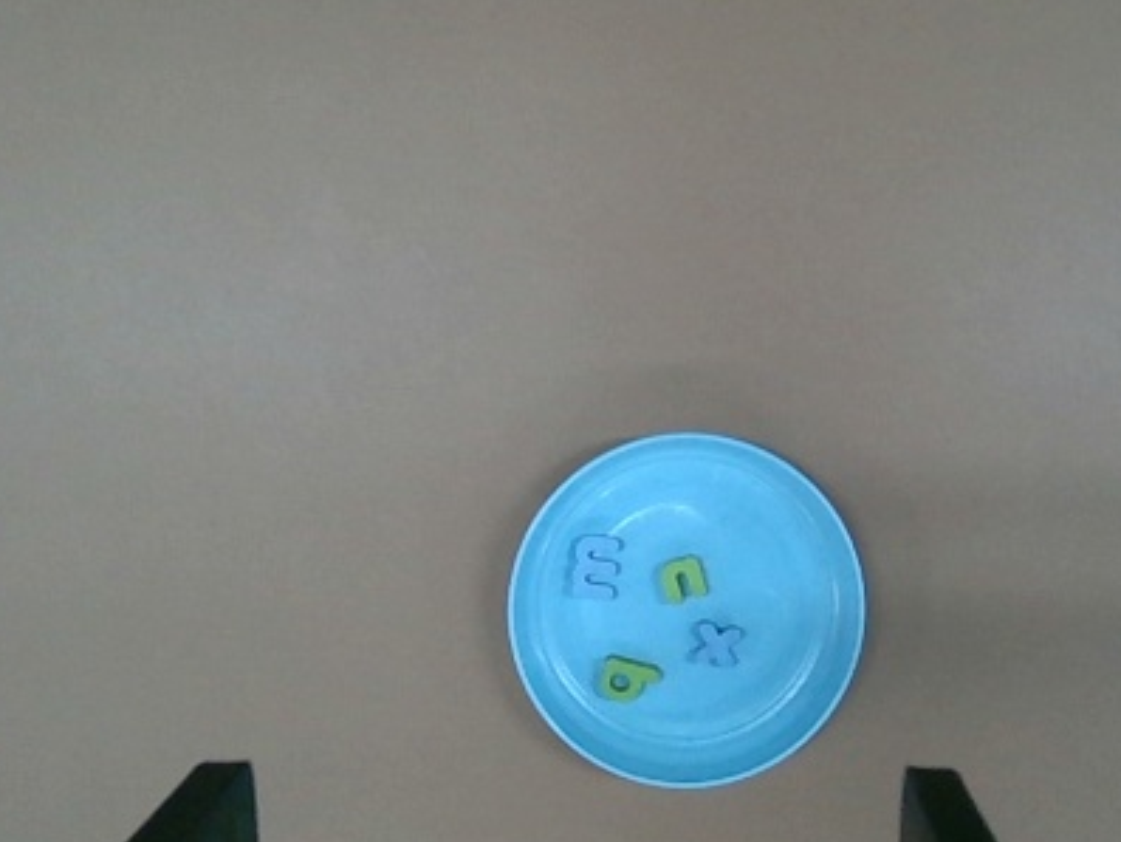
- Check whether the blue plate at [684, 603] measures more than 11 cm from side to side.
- yes
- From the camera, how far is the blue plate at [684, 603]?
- The camera is 63.0 cm from the blue plate at [684, 603].
